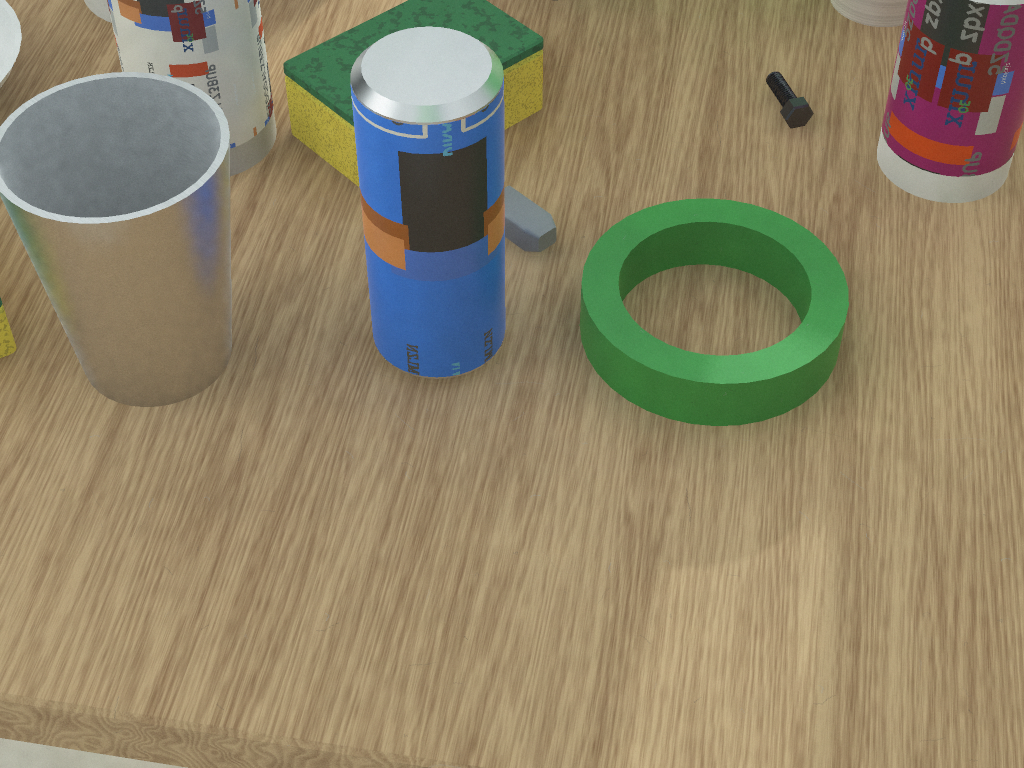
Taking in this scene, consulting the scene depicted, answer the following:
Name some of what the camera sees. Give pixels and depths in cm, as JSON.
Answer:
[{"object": "cup", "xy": [139, 264], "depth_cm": 56.8}, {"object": "bolt", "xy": [789, 101], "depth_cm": 74.5}]

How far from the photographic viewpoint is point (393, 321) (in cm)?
62.3

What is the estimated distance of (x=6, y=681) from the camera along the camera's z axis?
1.807 feet

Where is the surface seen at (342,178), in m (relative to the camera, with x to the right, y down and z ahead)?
(-0.075, -0.091, 0.727)

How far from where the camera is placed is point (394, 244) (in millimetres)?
592

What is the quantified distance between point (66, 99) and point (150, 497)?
15.0 centimetres

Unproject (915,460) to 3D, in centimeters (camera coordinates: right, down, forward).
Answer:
(15.2, 2.9, 61.6)

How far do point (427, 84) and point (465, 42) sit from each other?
2.7 centimetres

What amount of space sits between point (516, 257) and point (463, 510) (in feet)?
0.450

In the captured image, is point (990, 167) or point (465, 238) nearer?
point (465, 238)

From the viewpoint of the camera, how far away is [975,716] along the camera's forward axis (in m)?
0.541

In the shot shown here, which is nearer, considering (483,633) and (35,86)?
(483,633)

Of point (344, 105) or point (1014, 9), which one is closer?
point (1014, 9)

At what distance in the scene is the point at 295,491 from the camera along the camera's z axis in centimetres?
60.6

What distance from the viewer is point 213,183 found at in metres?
0.568

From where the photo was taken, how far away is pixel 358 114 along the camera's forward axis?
0.562 metres

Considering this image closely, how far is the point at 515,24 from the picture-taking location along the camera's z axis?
73.7 cm

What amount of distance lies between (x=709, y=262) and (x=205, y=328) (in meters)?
0.213
